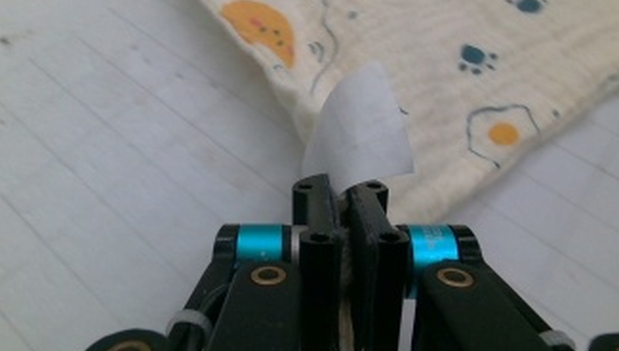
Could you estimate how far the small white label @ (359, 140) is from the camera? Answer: Around 0.102 meters
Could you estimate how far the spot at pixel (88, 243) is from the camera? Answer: Around 0.122 meters
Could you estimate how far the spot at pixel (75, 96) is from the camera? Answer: Around 0.152 meters
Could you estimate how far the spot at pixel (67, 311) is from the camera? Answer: Around 0.112 meters
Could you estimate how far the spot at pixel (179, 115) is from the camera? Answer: Around 0.150 meters
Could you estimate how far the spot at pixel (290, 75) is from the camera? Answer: Around 0.155 meters
